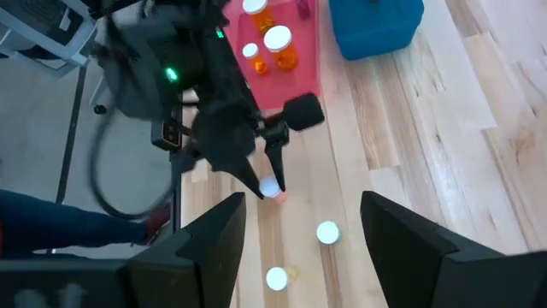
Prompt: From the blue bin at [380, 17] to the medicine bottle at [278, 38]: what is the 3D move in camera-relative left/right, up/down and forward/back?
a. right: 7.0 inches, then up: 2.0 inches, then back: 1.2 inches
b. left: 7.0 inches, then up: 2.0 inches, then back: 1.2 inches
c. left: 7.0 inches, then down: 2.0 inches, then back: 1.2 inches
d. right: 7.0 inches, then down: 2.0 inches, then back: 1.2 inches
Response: c

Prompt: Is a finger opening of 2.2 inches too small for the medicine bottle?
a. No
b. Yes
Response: a

